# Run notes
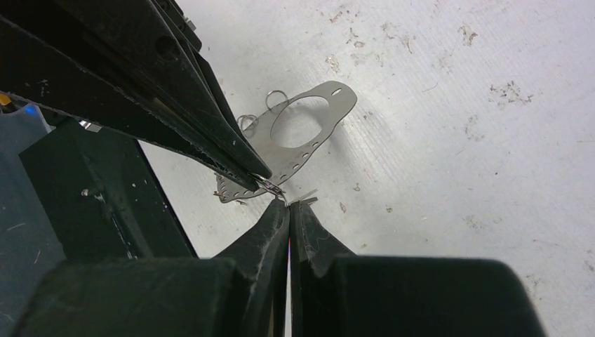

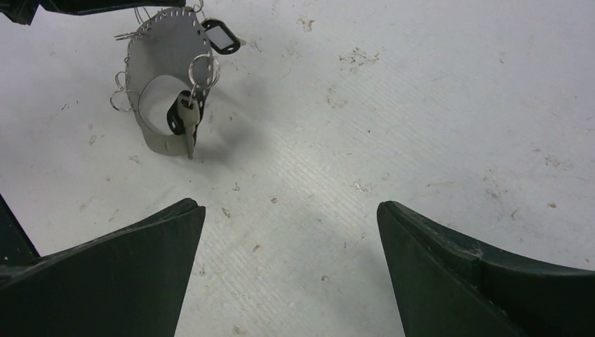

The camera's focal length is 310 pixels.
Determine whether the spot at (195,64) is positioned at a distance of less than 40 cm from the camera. yes
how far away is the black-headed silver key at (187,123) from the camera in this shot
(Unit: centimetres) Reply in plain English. From where the picture was taken, the black-headed silver key at (187,123) is about 23.3 cm away.
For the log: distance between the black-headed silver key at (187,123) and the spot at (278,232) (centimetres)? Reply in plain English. Taking depth into account, the black-headed silver key at (187,123) and the spot at (278,232) are 11.6 cm apart.
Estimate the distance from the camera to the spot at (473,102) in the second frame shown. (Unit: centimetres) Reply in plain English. The spot at (473,102) in the second frame shown is at a depth of 26.6 cm.
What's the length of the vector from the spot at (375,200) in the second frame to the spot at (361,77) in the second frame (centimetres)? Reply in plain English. Measured point to point, the spot at (375,200) in the second frame and the spot at (361,77) in the second frame are 11.8 cm apart.
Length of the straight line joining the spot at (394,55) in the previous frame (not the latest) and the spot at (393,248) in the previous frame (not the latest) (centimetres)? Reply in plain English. Between the spot at (394,55) in the previous frame (not the latest) and the spot at (393,248) in the previous frame (not the latest), the distance is 19.1 cm.
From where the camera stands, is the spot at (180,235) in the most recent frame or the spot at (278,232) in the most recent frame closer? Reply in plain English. Of the spot at (180,235) in the most recent frame and the spot at (278,232) in the most recent frame, the shallower in depth is the spot at (180,235) in the most recent frame.
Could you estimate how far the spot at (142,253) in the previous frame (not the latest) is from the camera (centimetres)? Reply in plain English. The spot at (142,253) in the previous frame (not the latest) appears at a camera distance of 32.8 cm.
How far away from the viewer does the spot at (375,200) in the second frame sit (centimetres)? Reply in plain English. The spot at (375,200) in the second frame is at a depth of 25.6 cm.
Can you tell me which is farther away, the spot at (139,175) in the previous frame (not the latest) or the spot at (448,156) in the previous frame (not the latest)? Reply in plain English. Measured from the camera, the farther of the spot at (139,175) in the previous frame (not the latest) and the spot at (448,156) in the previous frame (not the latest) is the spot at (139,175) in the previous frame (not the latest).
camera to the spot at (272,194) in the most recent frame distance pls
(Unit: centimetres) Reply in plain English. Seen from the camera, the spot at (272,194) in the most recent frame lies at a depth of 27.1 cm.
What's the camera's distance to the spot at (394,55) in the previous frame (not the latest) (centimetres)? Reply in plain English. The camera is separated from the spot at (394,55) in the previous frame (not the latest) by 30.7 cm.
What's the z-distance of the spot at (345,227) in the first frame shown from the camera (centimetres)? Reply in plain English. The distance from the camera to the spot at (345,227) in the first frame shown is 30.0 cm.
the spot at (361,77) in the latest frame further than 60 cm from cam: no
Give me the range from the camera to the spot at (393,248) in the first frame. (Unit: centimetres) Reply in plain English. The camera sees the spot at (393,248) in the first frame at a depth of 29.2 cm.
